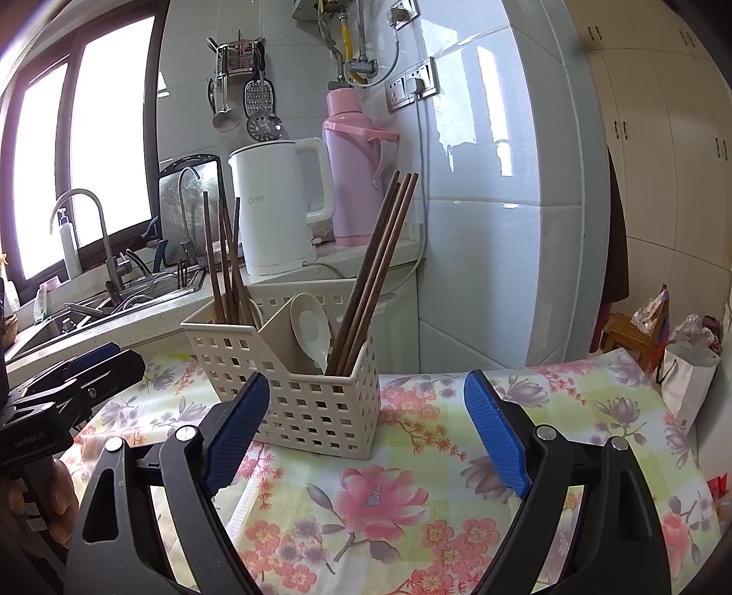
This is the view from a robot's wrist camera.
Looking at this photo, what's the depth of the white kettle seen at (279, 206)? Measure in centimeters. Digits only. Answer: 47.9
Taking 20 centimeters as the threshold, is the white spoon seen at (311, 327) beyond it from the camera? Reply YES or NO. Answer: YES
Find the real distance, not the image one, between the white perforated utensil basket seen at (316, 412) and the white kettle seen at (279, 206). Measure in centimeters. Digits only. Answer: 39.3
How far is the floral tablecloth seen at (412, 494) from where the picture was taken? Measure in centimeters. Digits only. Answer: 19.4
